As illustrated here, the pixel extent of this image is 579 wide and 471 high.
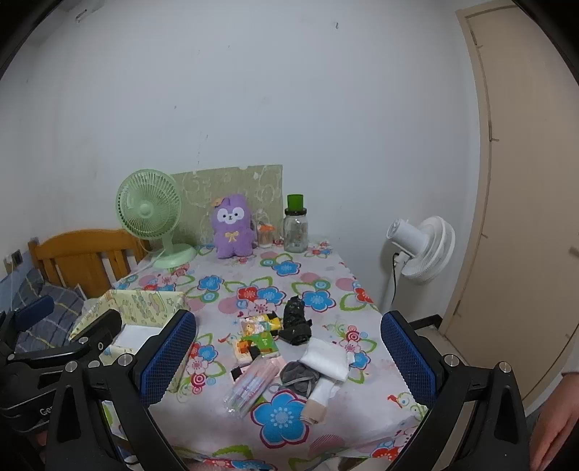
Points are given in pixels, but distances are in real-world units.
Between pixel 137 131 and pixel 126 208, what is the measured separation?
349 millimetres

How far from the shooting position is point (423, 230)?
775 millimetres

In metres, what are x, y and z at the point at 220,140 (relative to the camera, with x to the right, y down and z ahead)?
(-0.233, -0.378, 0.689)

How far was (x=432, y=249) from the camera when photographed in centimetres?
68.4

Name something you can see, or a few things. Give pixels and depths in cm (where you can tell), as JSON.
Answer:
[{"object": "black garment", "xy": [297, 322], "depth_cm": 38.2}, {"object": "clear pen pouch", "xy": [250, 386]}, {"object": "beige sock", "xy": [315, 409], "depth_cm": 23.7}, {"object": "white floor fan", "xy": [422, 250], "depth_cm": 73.2}]

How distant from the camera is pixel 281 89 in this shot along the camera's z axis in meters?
0.640

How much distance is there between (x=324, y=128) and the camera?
0.717 meters

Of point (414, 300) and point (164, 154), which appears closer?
point (164, 154)

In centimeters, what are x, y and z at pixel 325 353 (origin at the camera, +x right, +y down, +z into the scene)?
(5.4, 14.8, 28.6)

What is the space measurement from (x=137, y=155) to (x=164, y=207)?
335 millimetres

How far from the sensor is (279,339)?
389 mm

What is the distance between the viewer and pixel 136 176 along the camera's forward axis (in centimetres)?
49.3

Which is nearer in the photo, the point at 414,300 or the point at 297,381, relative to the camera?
the point at 297,381

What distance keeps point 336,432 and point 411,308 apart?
3.735 feet

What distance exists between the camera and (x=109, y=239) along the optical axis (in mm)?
715

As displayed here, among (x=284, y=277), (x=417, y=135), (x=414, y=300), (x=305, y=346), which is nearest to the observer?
(x=305, y=346)

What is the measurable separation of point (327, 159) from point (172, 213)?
558mm

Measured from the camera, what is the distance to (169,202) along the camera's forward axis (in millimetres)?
558
